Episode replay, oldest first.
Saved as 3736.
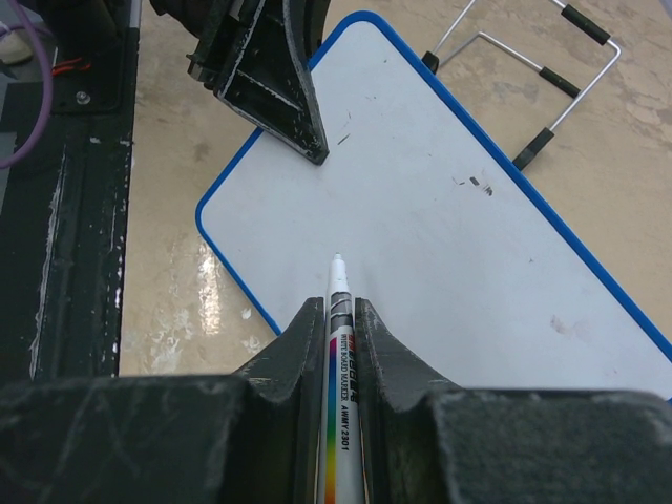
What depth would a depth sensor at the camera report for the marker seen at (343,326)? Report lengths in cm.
around 13.6cm
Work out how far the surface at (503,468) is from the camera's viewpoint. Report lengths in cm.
around 3.3cm
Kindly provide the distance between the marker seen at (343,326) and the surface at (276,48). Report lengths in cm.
around 20.4cm
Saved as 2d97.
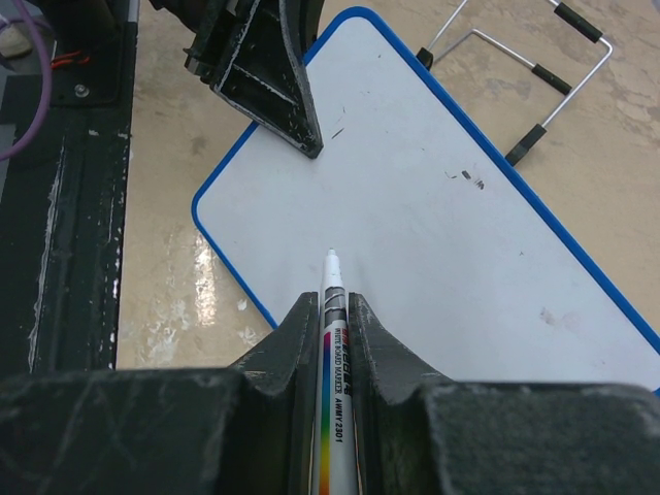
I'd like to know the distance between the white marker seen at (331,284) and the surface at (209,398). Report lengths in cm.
around 12.8cm
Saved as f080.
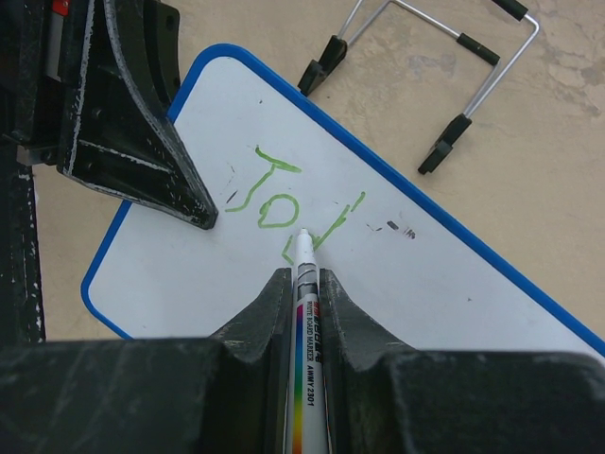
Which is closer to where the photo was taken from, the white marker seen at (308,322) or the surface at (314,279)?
the white marker seen at (308,322)
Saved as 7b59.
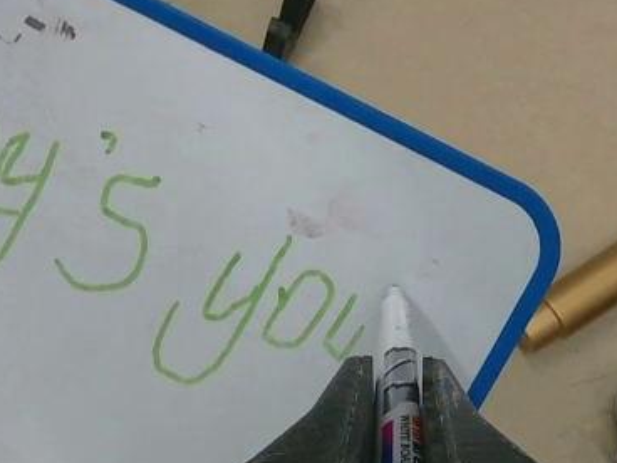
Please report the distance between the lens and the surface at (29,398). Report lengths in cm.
around 22.6cm
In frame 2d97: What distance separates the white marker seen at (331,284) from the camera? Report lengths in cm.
around 16.0cm
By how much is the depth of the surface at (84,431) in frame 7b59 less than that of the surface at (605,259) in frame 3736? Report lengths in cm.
18.8cm
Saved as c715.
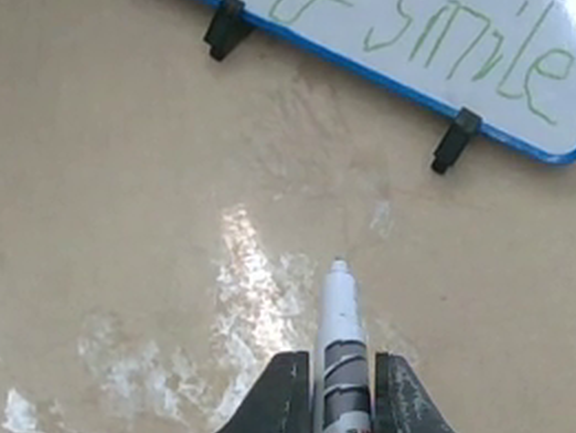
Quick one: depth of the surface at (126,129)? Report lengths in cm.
around 50.1cm
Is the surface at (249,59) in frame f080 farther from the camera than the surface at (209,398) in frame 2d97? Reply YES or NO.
YES
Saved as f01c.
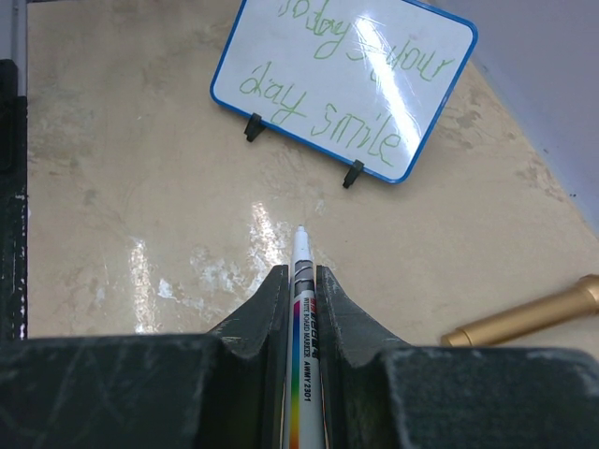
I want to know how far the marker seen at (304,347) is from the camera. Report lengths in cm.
around 11.4cm
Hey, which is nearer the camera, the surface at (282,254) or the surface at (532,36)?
the surface at (282,254)
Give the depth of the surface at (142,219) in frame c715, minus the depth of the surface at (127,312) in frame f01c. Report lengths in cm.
7.9cm
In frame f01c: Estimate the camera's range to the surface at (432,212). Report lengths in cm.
around 48.9cm
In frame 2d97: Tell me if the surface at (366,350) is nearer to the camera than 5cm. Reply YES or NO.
NO
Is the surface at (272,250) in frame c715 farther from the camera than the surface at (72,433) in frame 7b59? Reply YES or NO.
YES
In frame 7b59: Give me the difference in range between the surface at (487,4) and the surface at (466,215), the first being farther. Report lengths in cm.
around 27.3cm
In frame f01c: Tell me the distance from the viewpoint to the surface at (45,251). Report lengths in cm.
around 41.5cm
